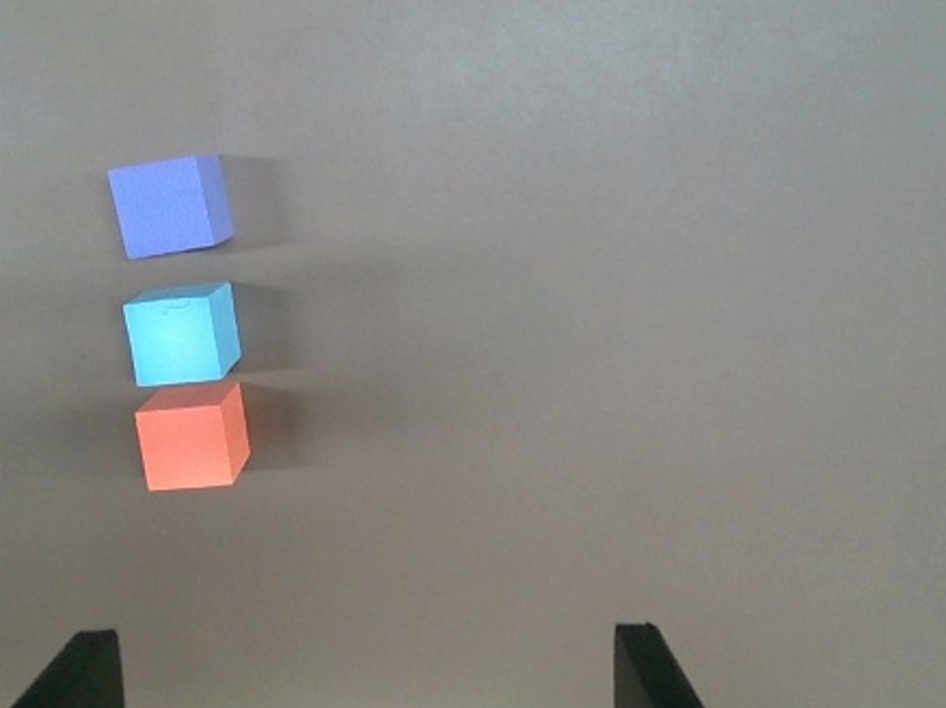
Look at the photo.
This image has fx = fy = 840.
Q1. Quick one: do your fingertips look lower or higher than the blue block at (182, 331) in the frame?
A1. lower

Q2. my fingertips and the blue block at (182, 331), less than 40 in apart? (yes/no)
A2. yes

